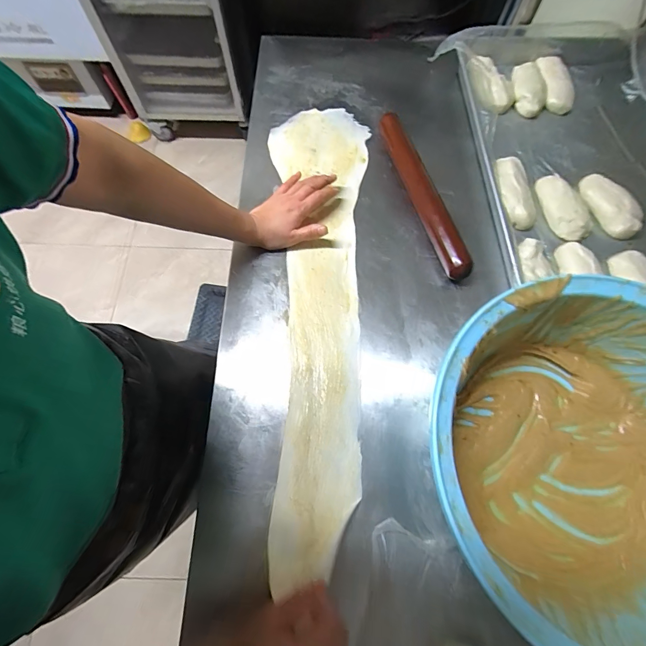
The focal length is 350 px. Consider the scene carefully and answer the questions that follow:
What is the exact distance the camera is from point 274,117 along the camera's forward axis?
0.666 metres

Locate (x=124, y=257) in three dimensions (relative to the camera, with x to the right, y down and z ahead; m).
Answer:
(-0.873, -0.286, 1.531)

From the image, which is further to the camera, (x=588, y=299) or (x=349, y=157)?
(x=349, y=157)

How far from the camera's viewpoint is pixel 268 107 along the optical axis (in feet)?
2.230

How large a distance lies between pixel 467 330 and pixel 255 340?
0.281m

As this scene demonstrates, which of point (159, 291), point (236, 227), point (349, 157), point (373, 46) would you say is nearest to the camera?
point (236, 227)

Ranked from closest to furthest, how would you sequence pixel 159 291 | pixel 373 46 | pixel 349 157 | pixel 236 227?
pixel 236 227 < pixel 349 157 < pixel 373 46 < pixel 159 291

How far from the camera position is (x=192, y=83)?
5.138 feet

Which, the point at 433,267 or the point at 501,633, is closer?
the point at 501,633

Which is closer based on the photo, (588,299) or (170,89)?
(588,299)

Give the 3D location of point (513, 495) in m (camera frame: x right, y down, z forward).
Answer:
(0.232, 0.211, 0.425)

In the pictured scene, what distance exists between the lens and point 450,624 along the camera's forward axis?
367mm

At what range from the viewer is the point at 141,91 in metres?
1.572

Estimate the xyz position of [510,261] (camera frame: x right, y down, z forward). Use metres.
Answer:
(0.269, -0.088, 0.501)

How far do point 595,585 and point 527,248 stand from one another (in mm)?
419

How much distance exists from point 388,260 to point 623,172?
1.523ft

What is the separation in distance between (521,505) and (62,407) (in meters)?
0.482

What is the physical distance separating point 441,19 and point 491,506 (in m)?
1.628

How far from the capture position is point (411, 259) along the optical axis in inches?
21.48

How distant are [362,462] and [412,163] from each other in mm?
483

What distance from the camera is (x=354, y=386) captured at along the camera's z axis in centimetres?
47.3

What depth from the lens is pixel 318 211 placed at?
56.0 centimetres

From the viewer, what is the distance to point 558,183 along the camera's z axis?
0.555 meters
